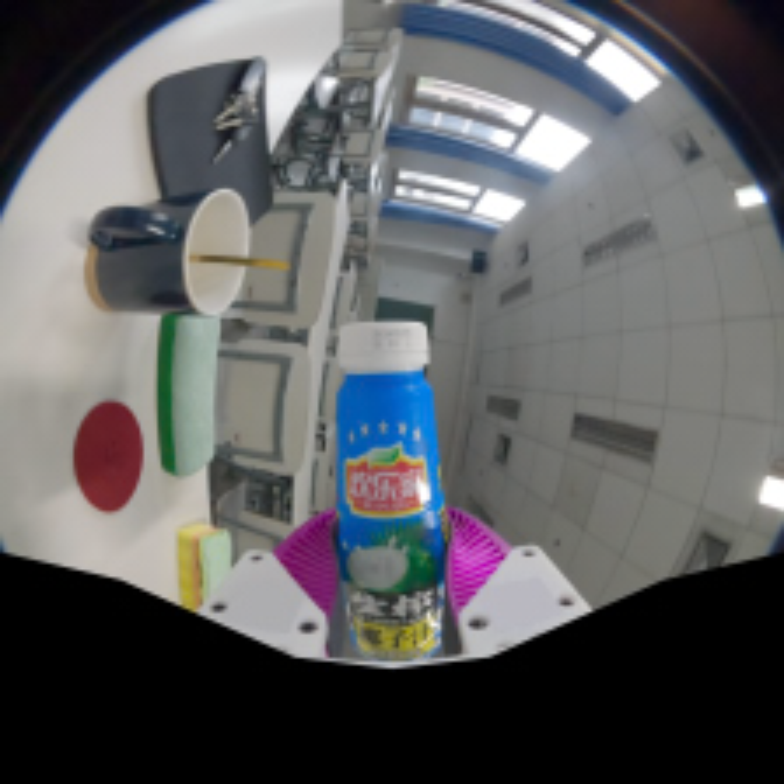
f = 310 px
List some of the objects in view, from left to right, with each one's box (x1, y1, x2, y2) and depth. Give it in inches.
1. green sponge: [158, 315, 220, 476], 9.3 in
2. green sponge: [200, 528, 231, 602], 11.1 in
3. white chair: [217, 340, 315, 476], 37.4 in
4. white chair: [224, 182, 346, 329], 33.0 in

